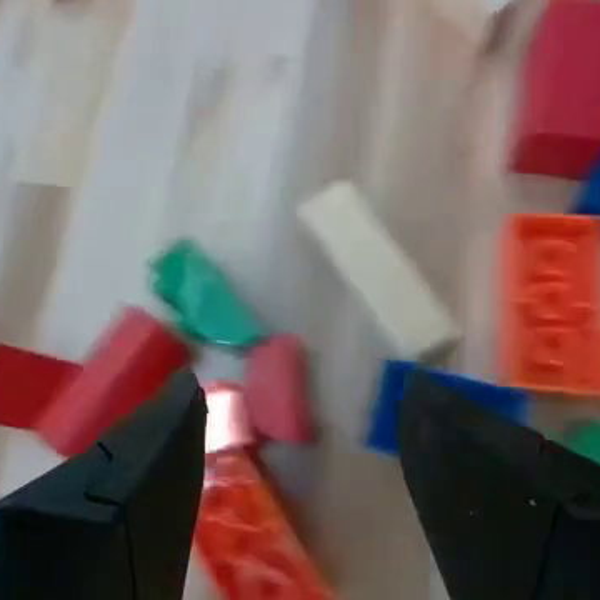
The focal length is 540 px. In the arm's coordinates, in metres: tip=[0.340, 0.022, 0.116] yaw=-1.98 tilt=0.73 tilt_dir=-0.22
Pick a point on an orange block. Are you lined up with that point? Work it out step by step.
Orange block: pixel (555, 349)
Going straight down, the gripper lands at: (320, 450)
Offset right in the picture ≈ 0.082 m
Offset up in the picture ≈ 0.030 m
Picture right, in the arm's axes = (cos(yaw), sin(yaw)) = (cos(-1.98), sin(-1.98)) = (-0.398, -0.917)
Picture up, in the arm's axes = (-sin(yaw), cos(yaw)) = (0.917, -0.398)
Move = offset right × picture right + offset up × picture up = 0.082 × (-0.398, -0.917) + 0.030 × (0.917, -0.398) = (-0.005, -0.087) m
Goal = tip + move = (0.340, 0.022) + (-0.005, -0.087) = (0.335, -0.065) m
Length of the move = √((-0.005)² + (-0.087)²) = 0.087 m
Lined up (within 0.02 m)? 0.087 ≥ 0.02, so no
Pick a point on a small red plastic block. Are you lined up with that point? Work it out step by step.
Small red plastic block: pixel (137, 355)
Going straight down, the gripper lands at: (320, 450)
Offset right in the picture ≈ -0.064 m
Offset up in the picture ≈ 0.031 m
Picture right, in the arm's axes = (cos(yaw), sin(yaw)) = (cos(-1.98), sin(-1.98)) = (-0.398, -0.917)
Picture up, in the arm's axes = (-sin(yaw), cos(yaw)) = (0.917, -0.398)
Move = offset right × picture right + offset up × picture up = -0.064 × (-0.398, -0.917) + 0.031 × (0.917, -0.398) = (0.054, 0.046) m
Goal = tip + move = (0.340, 0.022) + (0.054, 0.046) = (0.394, 0.068) m
Length of the move = √(0.054² + 0.046²) = 0.071 m
Lined up (within 0.02 m)? 0.071 ≥ 0.02, so no
